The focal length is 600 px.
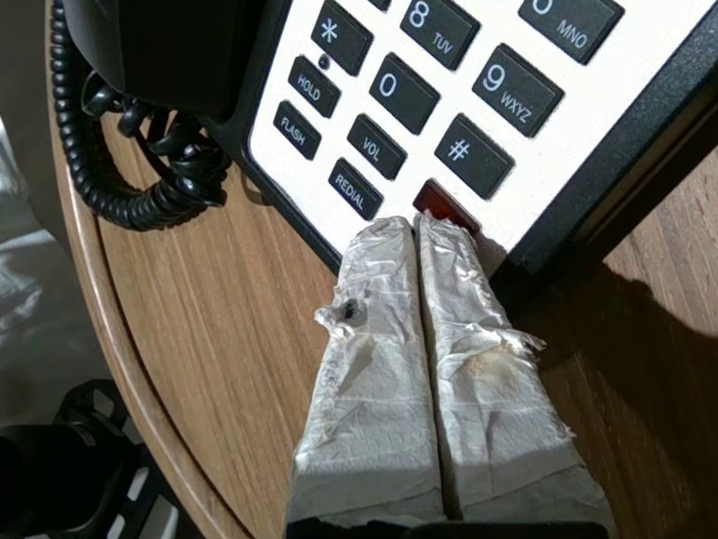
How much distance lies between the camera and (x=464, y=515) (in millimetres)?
70

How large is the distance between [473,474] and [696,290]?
0.085 meters

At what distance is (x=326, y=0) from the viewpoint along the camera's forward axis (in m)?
0.128

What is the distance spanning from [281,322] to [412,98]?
0.117m

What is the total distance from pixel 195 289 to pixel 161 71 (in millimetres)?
116

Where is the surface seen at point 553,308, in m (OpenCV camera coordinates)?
(0.049, 0.010, 0.154)

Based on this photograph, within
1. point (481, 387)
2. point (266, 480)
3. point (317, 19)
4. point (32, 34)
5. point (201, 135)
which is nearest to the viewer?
point (481, 387)

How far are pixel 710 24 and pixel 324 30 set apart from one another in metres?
0.076

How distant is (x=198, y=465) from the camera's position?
26.7cm

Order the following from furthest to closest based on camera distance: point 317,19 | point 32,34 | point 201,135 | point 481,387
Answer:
point 32,34 → point 201,135 → point 317,19 → point 481,387

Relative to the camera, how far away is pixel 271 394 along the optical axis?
228 millimetres

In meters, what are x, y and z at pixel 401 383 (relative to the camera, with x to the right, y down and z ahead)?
(0.006, 0.016, 0.083)

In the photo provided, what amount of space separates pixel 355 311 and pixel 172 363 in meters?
0.190

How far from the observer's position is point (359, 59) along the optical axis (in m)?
0.127

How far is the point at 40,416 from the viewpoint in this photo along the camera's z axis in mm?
547

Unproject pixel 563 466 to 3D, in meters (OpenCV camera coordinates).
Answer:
(0.025, 0.025, 0.075)

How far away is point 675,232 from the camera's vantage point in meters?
0.131

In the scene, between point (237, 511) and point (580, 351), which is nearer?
point (580, 351)

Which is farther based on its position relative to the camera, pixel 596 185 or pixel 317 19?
pixel 317 19

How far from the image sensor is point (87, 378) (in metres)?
0.561

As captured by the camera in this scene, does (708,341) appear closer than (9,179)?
Yes

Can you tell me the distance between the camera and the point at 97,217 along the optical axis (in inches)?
11.08

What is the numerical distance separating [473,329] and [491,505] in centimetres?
2.9
